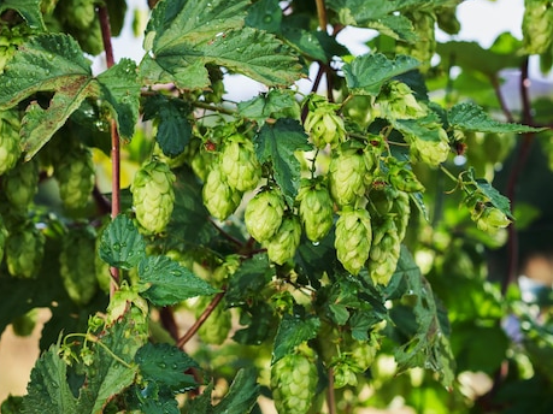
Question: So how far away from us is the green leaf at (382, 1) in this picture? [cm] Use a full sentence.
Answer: The camera sees the green leaf at (382, 1) at a depth of 78.3 cm.

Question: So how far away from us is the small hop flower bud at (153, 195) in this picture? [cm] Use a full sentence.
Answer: The camera sees the small hop flower bud at (153, 195) at a depth of 72.0 cm.

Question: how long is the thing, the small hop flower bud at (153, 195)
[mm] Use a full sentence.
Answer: Along its longest axis, the small hop flower bud at (153, 195) measures 32 mm.

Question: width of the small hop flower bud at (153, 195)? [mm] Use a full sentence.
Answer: The width across the small hop flower bud at (153, 195) works out to 19 mm.

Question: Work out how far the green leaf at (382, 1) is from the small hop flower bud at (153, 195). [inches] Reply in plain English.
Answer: Straight-line distance, the green leaf at (382, 1) to the small hop flower bud at (153, 195): 6.2 in.

